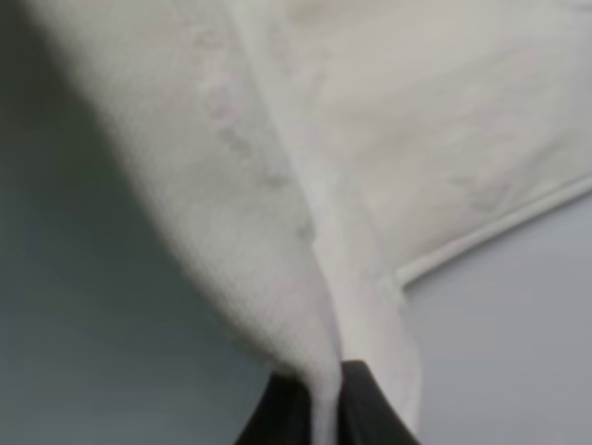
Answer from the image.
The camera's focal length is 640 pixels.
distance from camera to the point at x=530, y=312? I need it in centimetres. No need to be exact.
22 centimetres.

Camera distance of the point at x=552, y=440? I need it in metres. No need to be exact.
0.23 metres.

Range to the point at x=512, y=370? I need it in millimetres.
220 millimetres.

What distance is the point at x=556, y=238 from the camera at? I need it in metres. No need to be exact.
0.21 metres.

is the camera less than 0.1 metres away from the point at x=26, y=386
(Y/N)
N.

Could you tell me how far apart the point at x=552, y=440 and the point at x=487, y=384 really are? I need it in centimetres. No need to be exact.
4 centimetres.

